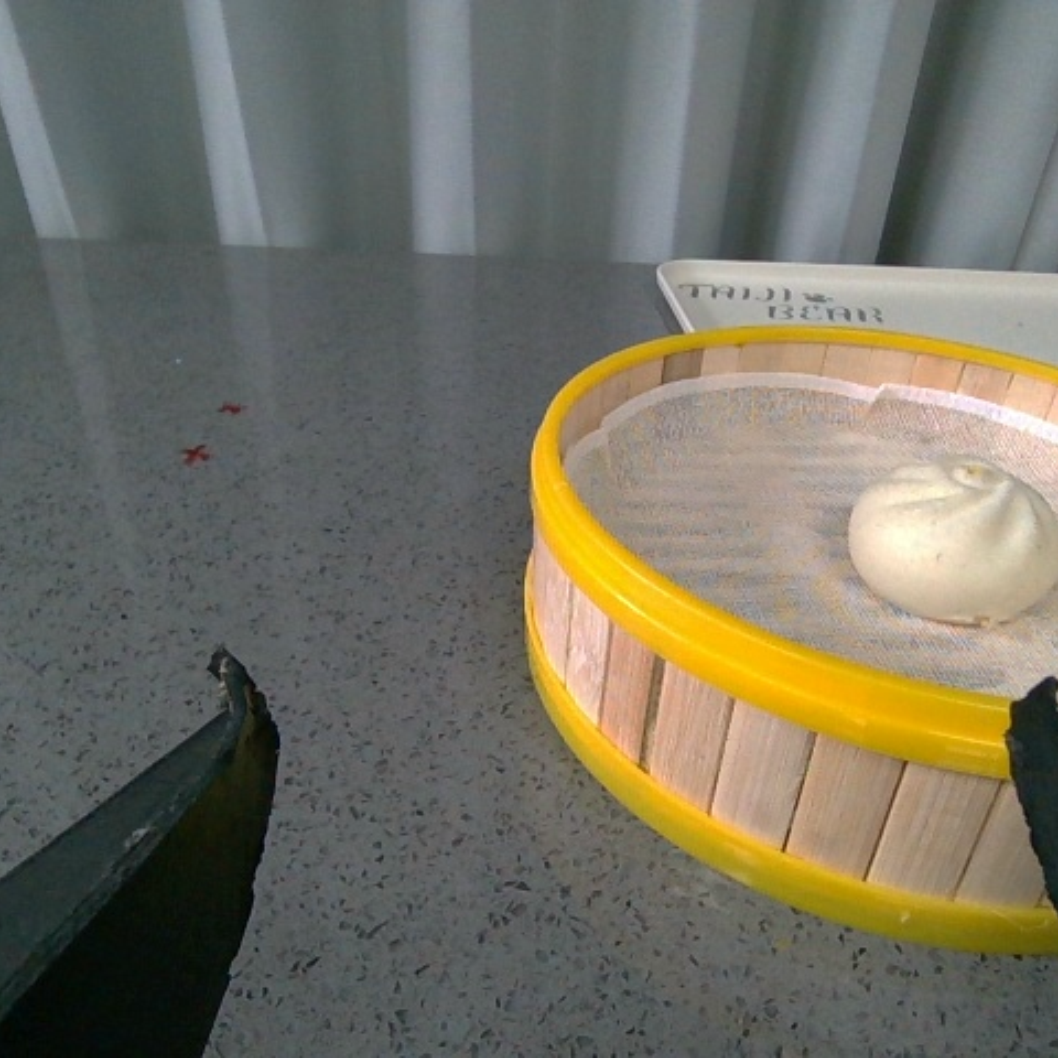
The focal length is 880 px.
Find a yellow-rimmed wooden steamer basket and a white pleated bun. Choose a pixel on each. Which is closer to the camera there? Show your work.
Yellow-rimmed wooden steamer basket: pixel (779, 750), depth ≈ 18.5 cm
White pleated bun: pixel (955, 543), depth ≈ 24.1 cm
Comparison: 18.5 < 24.1
Closer: yellow-rimmed wooden steamer basket
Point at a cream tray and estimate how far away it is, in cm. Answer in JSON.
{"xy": [999, 298], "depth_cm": 65.0}
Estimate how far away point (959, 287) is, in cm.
66.0
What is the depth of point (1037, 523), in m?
0.245
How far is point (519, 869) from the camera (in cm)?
20.8
